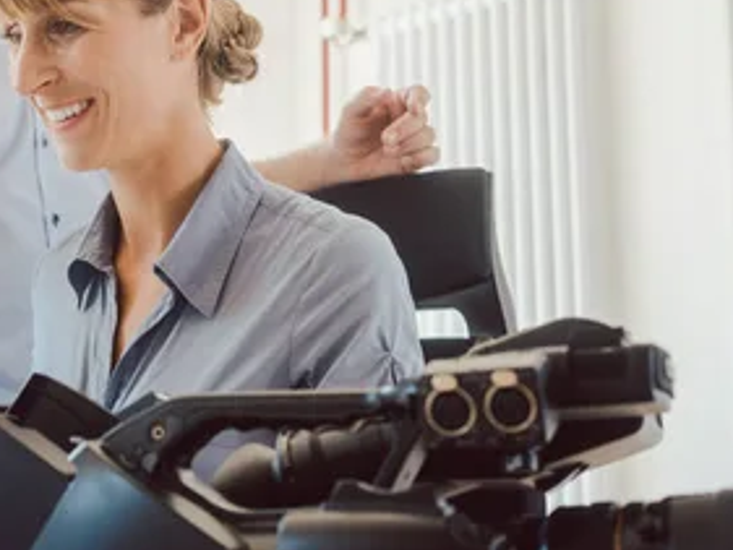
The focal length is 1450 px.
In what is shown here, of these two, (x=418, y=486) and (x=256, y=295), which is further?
(x=256, y=295)

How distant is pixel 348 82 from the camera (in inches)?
137

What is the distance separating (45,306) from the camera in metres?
1.38

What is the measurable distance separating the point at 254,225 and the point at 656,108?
6.03 ft

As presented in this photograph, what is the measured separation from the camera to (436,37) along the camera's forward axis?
10.5 feet

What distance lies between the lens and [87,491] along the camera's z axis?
571 mm

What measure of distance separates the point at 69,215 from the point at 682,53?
1.64 meters

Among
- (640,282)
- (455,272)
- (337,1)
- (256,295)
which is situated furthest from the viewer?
(337,1)

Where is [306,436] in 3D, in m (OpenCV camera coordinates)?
(-0.02, 0.07, 0.59)

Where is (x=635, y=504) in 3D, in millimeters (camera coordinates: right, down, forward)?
(99, 85, 547)

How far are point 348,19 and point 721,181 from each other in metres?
1.06

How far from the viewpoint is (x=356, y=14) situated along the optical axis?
3492 mm

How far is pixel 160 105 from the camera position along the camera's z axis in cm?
127

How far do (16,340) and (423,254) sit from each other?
0.45 meters

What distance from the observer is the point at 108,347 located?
49.6 inches

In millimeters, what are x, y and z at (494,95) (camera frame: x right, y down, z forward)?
(268, -380, 3081)

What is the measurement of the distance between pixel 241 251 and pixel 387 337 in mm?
151

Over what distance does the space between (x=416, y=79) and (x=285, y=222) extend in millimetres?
2102

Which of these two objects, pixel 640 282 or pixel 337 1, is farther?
pixel 337 1

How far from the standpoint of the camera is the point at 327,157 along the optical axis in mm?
1633

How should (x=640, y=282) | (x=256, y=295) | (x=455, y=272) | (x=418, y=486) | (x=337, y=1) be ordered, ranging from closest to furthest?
1. (x=418, y=486)
2. (x=256, y=295)
3. (x=455, y=272)
4. (x=640, y=282)
5. (x=337, y=1)

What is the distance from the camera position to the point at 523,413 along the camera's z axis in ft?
1.71
